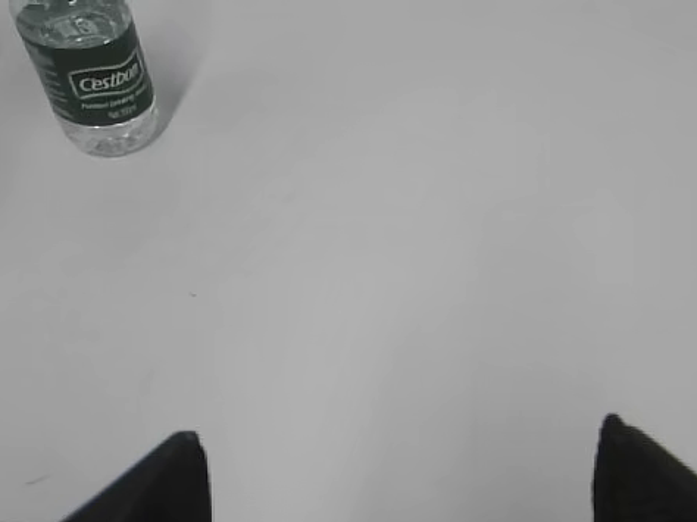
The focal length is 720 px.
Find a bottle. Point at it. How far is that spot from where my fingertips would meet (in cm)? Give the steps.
Where the fingertips would meet: pixel (403, 477), depth ≈ 12.1 cm
Bottle: pixel (87, 71), depth ≈ 40.7 cm
Forward = object depth − fingertip depth = 40.7 − 12.1 = 28.6 cm
Right of the fingertips ≈ -18.0 cm
Down from the fingertips ≈ -16.8 cm
Total distance = √(forward² + right² + down²) = √(28.6² + (-18.0)² + (-16.8)²) = 37.7 cm
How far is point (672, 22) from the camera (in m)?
0.575
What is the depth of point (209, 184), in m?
0.450
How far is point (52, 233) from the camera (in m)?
0.421
